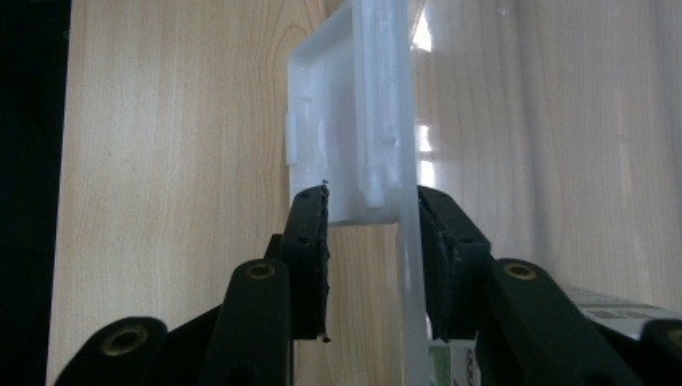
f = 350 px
Along the viewing direction, how far away is the point at 451,309?
A. 7 cm
B. 3 cm
Answer:
A. 7 cm
Which one is closer to the lens, the point at 439,238 or the point at 264,44, in this image?
A. the point at 439,238
B. the point at 264,44
Answer:
A. the point at 439,238
Tell me the distance from the viewpoint to the point at 472,74.
A. 19 cm
B. 12 cm
Answer:
A. 19 cm
